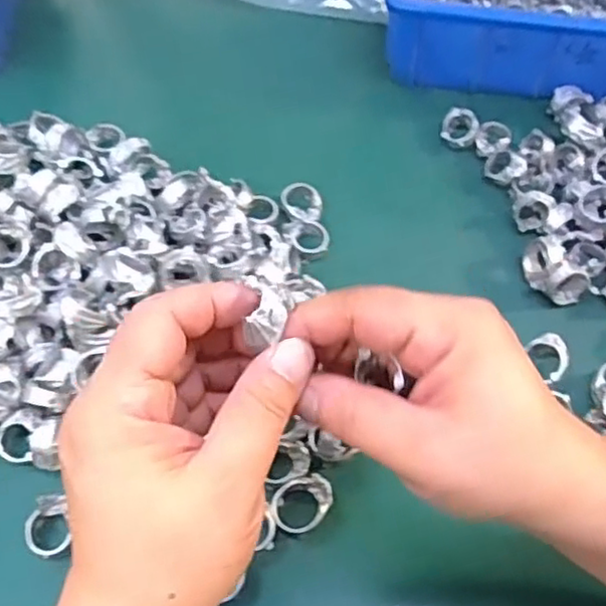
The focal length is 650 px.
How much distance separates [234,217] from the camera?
0.382 meters

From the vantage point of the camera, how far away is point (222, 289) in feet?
0.726

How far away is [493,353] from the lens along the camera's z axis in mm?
204

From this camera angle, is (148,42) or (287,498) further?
(148,42)

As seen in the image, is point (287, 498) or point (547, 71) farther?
point (547, 71)

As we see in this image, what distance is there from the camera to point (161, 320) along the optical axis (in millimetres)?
207

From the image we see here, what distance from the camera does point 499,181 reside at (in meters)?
0.435

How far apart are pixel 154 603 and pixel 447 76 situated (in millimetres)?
416

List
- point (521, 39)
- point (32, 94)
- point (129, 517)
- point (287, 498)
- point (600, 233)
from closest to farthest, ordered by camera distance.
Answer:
1. point (129, 517)
2. point (287, 498)
3. point (600, 233)
4. point (521, 39)
5. point (32, 94)

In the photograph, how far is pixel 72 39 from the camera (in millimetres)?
524

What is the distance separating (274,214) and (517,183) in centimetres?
16.3

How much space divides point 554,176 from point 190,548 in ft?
1.176

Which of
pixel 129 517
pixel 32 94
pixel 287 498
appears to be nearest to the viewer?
pixel 129 517

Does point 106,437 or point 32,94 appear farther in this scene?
point 32,94

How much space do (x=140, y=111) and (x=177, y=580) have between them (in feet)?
1.262

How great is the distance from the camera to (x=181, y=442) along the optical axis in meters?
0.204

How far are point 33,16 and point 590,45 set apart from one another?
1.368 feet

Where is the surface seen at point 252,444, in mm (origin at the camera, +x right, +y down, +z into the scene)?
(-15, 44, 200)

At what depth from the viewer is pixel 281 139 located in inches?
19.00

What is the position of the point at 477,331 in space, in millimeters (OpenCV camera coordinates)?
(57, 9, 204)

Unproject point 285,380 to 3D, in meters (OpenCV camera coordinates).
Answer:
(-0.005, 0.026, 0.214)

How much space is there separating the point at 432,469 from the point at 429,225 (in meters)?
0.264

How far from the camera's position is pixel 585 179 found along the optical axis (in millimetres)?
420
